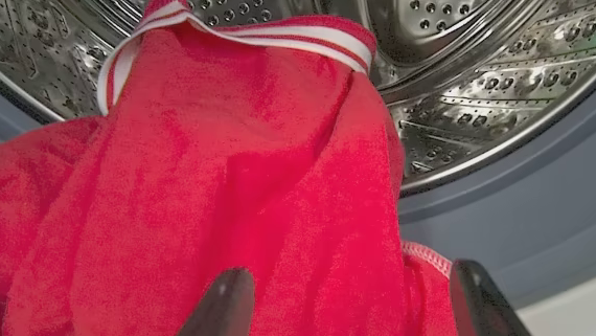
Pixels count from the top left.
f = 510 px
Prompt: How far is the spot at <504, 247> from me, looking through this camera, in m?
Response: 0.173m.

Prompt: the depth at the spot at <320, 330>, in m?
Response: 0.163m.

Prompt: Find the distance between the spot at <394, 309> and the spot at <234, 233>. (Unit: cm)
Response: 5.8cm.

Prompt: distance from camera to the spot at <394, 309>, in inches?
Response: 6.4in.

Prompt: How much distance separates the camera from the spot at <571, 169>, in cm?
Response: 18.1cm.

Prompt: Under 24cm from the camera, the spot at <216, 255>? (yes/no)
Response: Yes.

